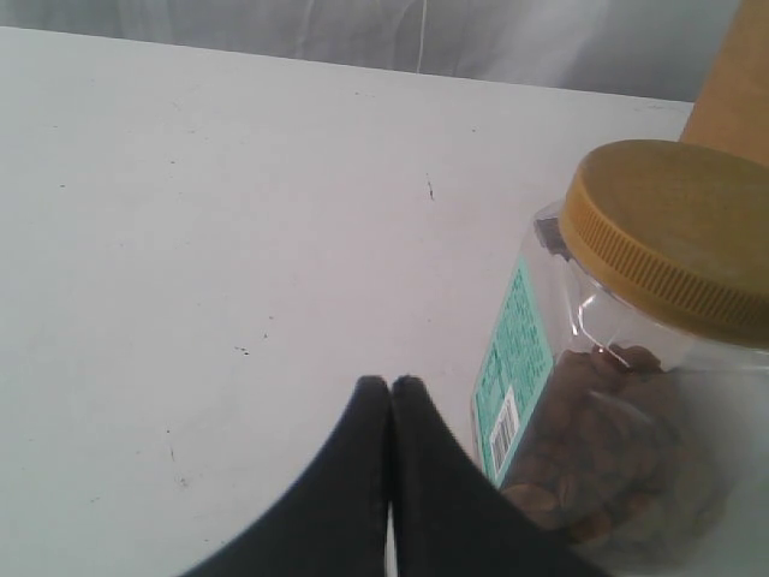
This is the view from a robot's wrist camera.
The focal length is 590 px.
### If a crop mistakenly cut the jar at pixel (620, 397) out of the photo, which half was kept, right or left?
left

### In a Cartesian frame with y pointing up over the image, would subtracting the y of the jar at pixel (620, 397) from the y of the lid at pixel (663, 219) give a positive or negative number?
positive

